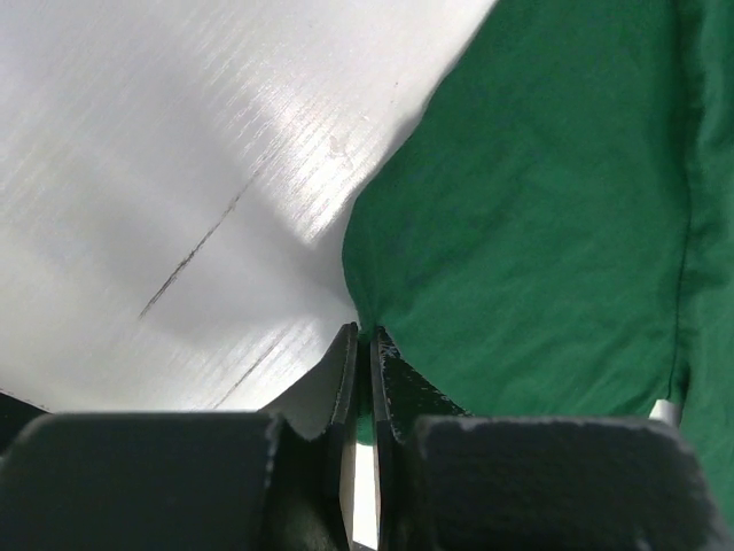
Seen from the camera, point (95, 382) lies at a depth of 0.141m.
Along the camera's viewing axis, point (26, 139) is 0.113m out.
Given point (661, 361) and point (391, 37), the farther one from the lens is point (661, 361).
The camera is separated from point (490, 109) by 0.147m.
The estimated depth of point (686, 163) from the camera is 0.172m.
